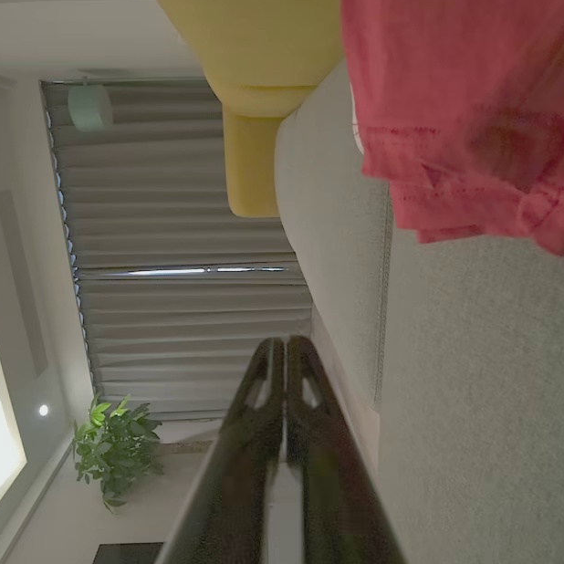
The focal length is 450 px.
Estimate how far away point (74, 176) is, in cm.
349.9
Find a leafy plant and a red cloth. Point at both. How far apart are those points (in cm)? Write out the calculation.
Leafy plant: at (116, 440), depth: about 335.0 cm
Red cloth: at (509, 43), depth: about 11.9 cm
Difference in the image plane: about 163.8 cm
Depth difference = 335.0 - 11.9 = 323.1 cm
Straight-line distance = sqrt(difference in the image plane^2 + depth difference^2) = sqrt(163.8^2 + 323.1^2) = 362.2 cm
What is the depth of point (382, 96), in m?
0.164
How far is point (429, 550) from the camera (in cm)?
30.0
